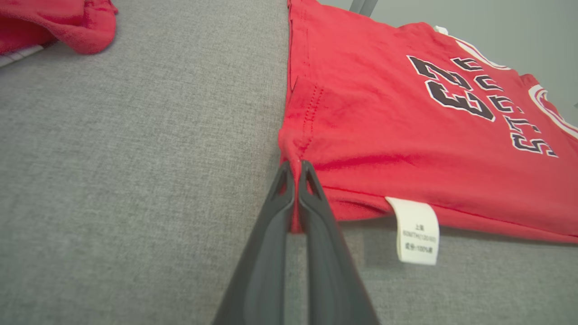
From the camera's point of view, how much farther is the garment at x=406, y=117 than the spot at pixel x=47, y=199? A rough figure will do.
approx. 9 cm
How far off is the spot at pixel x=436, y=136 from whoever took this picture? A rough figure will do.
approx. 18 cm
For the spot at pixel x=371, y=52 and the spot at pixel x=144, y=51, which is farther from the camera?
the spot at pixel x=371, y=52
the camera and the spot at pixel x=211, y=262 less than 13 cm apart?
yes
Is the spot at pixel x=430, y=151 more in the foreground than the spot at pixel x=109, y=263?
no
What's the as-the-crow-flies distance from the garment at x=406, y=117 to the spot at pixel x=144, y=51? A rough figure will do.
approx. 21 cm
